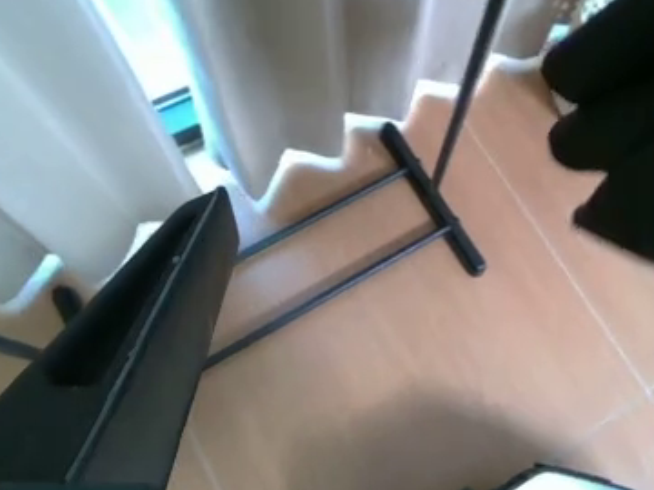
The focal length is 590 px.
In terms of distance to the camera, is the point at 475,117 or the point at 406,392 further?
the point at 475,117

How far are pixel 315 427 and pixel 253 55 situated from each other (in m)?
0.696

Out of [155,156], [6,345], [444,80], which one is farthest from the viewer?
[444,80]

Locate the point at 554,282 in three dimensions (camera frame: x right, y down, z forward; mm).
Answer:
(499, 82, 1253)

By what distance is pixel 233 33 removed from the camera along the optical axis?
2.801 ft

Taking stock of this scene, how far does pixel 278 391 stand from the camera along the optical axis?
3.949 feet

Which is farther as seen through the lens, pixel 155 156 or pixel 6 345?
pixel 155 156

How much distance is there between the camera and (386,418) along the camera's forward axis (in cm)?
118.0

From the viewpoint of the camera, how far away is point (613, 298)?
1237mm

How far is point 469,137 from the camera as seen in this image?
1.370m

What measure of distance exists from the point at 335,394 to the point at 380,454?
0.475 feet

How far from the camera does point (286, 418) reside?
1187 millimetres

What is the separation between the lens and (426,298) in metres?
1.251

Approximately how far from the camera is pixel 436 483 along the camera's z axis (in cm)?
113.7

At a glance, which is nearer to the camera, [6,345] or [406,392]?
[6,345]

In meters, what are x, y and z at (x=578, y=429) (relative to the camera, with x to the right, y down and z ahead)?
(0.508, 0.375, 1.155)

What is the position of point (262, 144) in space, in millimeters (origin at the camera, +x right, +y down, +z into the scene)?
(-119, -194, 1168)

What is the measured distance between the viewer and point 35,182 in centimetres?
94.0

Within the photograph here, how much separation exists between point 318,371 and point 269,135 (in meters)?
0.476

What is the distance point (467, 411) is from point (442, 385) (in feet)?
0.233

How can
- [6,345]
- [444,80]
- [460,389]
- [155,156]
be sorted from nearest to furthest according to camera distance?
[6,345], [155,156], [460,389], [444,80]

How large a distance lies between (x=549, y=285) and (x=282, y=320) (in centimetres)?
57.4

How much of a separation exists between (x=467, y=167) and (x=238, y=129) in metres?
0.567
